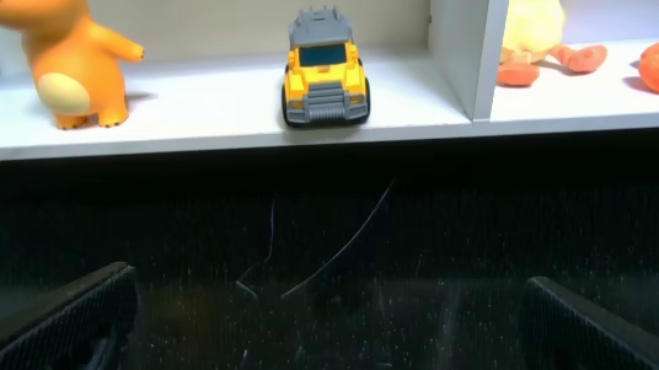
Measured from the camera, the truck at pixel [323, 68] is 269 millimetres away.
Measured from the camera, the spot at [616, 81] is 319 millimetres away.
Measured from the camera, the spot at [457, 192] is 375 millimetres away.
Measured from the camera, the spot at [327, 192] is 388 millimetres away.
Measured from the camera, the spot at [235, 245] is 336 millimetres away.
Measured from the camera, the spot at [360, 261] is 313 millimetres away.
